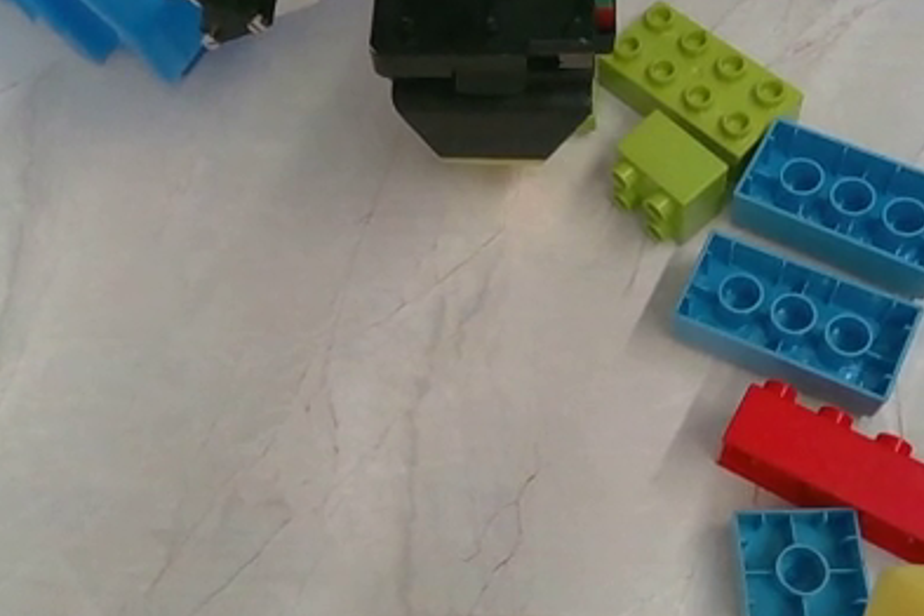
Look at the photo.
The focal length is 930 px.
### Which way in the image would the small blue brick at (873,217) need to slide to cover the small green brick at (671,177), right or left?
left

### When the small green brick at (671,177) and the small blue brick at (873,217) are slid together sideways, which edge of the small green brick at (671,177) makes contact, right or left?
right

